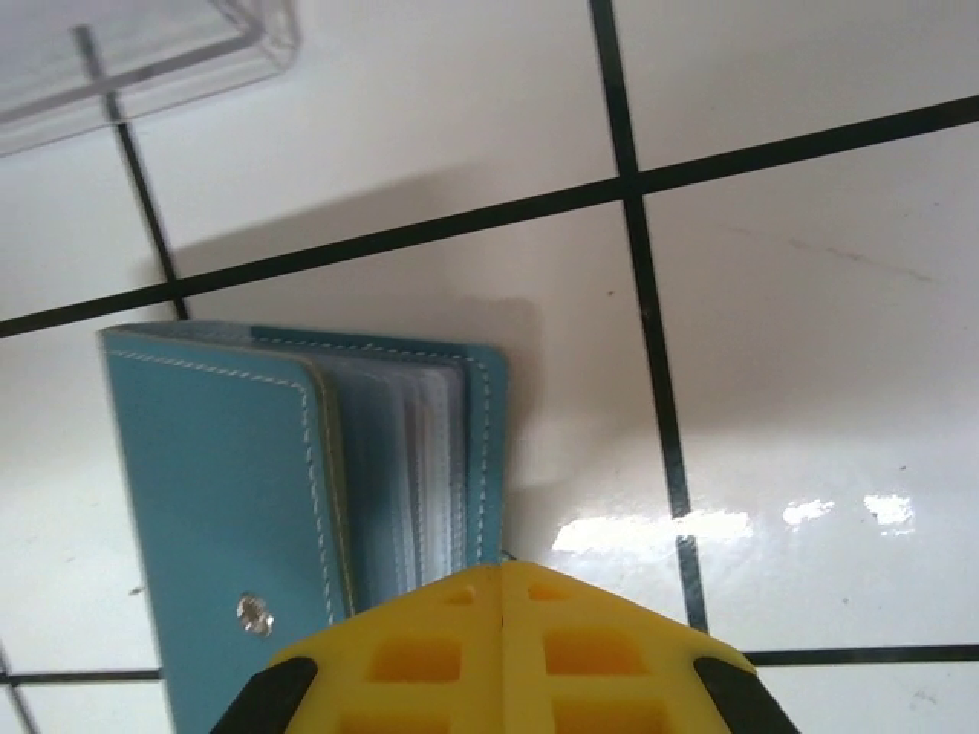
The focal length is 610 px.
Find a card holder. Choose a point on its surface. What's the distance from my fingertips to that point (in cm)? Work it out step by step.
Where the fingertips would meet: at (502, 596), depth ≈ 9.3 cm
Card holder: at (314, 473), depth ≈ 9.5 cm
Forward = object depth - fingertip depth = 9.5 - 9.3 = 0.2 cm
Right of the fingertips ≈ -2.9 cm
Down from the fingertips ≈ -1.9 cm
Distance = √(forward² + right² + down²) = √(0.2² + (-2.9)² + (-1.9)²) = 3.5 cm
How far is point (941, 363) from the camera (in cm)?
10.4
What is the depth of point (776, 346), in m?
0.11
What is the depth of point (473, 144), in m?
0.11
